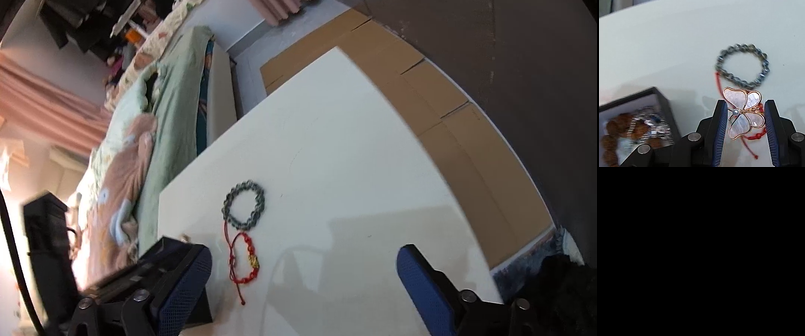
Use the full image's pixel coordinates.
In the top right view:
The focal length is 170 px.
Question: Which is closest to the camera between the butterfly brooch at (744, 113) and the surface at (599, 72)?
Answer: butterfly brooch at (744, 113)

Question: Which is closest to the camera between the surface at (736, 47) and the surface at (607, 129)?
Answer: surface at (607, 129)

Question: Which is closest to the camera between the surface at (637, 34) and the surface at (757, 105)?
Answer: surface at (757, 105)

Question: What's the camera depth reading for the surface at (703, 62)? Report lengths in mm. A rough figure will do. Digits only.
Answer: 215

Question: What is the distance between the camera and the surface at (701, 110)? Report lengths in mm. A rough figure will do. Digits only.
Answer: 199

